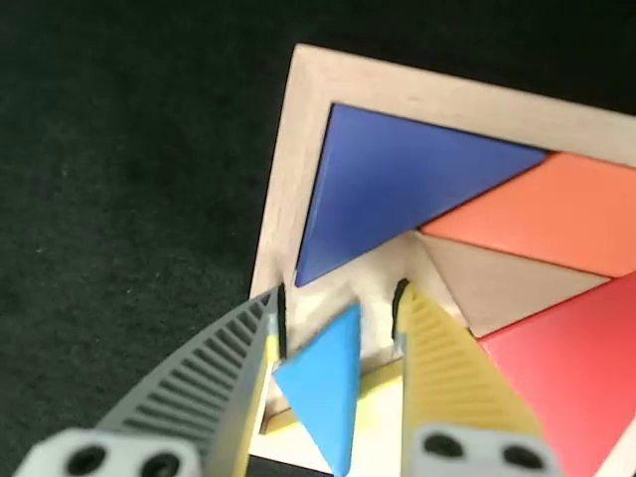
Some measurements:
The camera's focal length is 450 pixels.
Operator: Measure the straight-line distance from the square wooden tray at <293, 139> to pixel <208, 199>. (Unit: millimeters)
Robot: Around 31 millimeters.
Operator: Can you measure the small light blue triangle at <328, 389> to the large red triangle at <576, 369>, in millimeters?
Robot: Around 67 millimeters.
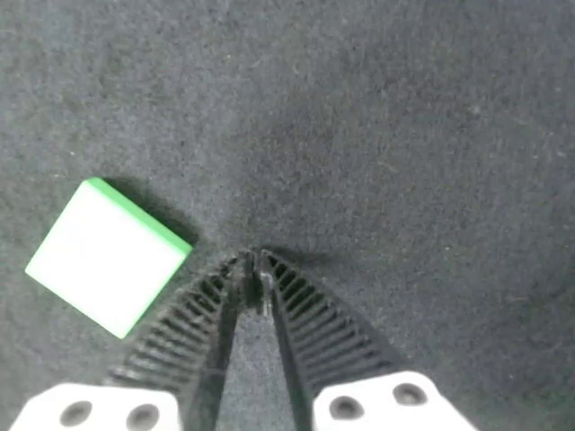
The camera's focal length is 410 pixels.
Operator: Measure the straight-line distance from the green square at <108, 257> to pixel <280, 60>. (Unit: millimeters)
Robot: Around 74 millimeters.
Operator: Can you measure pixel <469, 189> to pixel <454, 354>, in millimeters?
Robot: Around 51 millimeters.
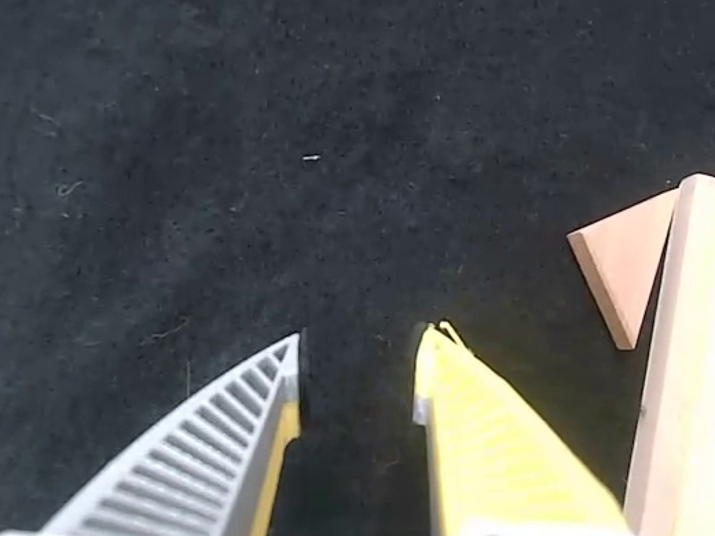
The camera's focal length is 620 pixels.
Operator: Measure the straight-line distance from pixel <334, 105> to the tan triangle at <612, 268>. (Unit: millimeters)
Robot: Around 86 millimeters.
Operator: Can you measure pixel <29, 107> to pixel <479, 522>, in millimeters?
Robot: Around 136 millimeters.
